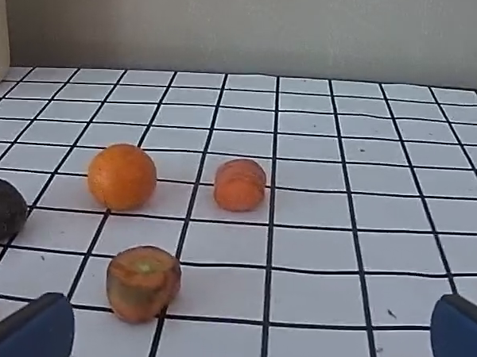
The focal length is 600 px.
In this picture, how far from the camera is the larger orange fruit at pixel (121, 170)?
33 cm.
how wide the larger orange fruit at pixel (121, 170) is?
4 cm.
